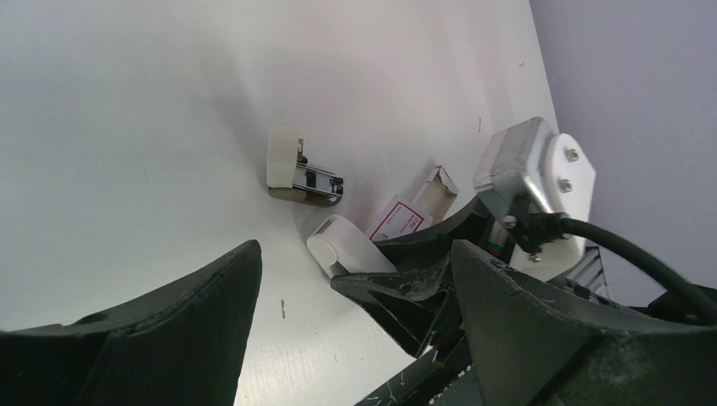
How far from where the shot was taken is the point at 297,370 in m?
0.248

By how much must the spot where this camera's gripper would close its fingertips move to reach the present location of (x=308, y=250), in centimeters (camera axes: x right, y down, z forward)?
(-3.7, 1.6, 11.9)

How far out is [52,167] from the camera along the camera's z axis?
17.6cm

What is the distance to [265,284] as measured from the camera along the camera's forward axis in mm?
241

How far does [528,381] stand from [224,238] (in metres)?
0.192

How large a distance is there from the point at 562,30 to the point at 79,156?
2.623ft

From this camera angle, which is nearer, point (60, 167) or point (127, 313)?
point (127, 313)

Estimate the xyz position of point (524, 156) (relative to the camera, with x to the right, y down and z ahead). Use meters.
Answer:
(0.063, -0.019, 0.140)

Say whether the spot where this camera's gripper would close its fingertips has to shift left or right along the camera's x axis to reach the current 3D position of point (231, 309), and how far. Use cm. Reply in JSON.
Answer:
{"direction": "left", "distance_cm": 3.8}

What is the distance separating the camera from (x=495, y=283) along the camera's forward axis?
10.2cm

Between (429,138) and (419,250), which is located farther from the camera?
(429,138)

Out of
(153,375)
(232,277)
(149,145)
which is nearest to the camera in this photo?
(153,375)

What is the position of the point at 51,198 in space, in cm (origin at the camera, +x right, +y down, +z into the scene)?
(-15.0, -0.4, 17.4)

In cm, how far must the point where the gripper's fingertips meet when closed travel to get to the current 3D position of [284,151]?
7.1

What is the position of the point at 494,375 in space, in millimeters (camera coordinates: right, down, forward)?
(38, 48, 104)

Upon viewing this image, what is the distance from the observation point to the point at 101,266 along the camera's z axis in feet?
0.601

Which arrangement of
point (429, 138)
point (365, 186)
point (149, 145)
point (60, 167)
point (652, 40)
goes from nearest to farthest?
point (60, 167) < point (149, 145) < point (365, 186) < point (429, 138) < point (652, 40)

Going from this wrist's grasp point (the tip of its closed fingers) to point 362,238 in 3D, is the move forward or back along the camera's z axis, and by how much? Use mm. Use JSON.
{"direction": "forward", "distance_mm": 107}

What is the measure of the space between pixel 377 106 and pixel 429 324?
0.208 metres

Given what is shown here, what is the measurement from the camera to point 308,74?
293 millimetres

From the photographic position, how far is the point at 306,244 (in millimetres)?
268

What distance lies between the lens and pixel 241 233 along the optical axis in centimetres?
23.6

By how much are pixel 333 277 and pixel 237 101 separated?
139 millimetres

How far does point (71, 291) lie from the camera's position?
0.570 ft

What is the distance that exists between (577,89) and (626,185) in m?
0.203

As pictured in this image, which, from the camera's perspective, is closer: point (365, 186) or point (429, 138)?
point (365, 186)

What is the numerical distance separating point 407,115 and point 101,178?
271mm
